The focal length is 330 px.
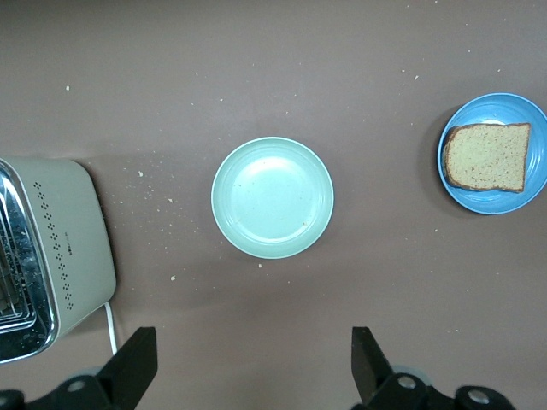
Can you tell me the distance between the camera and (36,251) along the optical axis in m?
0.38

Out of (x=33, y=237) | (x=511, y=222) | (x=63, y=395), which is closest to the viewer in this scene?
(x=63, y=395)

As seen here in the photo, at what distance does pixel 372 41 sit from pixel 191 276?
0.50 meters

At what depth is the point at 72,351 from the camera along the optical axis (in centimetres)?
57.6

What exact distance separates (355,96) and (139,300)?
0.51m

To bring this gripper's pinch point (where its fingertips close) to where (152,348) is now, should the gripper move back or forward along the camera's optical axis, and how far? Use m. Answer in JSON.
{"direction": "back", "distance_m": 0.019}

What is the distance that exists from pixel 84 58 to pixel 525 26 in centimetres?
72.3

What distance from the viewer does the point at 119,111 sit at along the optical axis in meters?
0.54

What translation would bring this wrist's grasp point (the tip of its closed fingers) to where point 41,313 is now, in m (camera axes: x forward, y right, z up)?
(0.225, -0.268, -0.063)

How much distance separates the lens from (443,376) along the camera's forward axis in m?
0.60

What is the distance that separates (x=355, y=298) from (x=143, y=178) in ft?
1.38

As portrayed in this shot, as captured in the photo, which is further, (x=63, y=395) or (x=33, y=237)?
(x=33, y=237)

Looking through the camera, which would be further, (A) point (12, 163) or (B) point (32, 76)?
(B) point (32, 76)

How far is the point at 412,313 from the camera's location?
0.59m

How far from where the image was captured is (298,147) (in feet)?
1.75

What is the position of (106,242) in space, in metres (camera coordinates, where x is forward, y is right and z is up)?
(0.541, -0.279, -0.055)

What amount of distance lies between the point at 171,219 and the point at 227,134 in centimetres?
17.2

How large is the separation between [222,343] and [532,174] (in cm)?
61.0

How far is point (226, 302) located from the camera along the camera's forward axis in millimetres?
578

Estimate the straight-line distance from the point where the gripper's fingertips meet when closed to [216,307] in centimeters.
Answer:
43.9

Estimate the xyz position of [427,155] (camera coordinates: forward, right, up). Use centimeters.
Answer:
(56.3, 25.9, 9.0)

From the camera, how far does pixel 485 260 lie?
0.58 metres

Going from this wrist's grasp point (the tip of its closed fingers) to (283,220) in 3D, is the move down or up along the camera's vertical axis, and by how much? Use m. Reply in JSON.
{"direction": "up", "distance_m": 0.042}

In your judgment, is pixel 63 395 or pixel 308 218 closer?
pixel 63 395

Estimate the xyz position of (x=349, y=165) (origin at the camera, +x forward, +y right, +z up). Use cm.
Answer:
(56.0, 12.5, 7.4)

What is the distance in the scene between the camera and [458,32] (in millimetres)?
542

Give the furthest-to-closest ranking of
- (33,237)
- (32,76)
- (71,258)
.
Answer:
1. (32,76)
2. (71,258)
3. (33,237)
